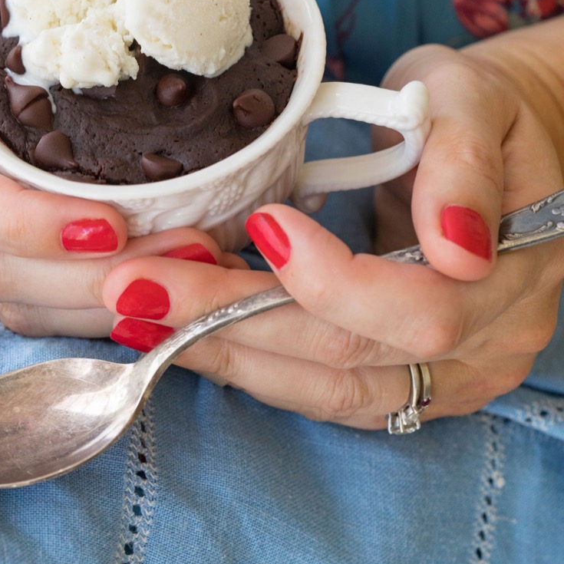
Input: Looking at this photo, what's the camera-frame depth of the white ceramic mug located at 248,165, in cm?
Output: Around 29.9 cm.
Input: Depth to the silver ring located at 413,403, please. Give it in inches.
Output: Around 13.0 in.
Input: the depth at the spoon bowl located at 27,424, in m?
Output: Around 0.308 m.
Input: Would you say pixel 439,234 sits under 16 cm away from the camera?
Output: No.
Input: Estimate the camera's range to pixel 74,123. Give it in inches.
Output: Around 12.1 in.
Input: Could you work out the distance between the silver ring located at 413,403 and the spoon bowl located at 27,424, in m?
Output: Around 0.100 m.
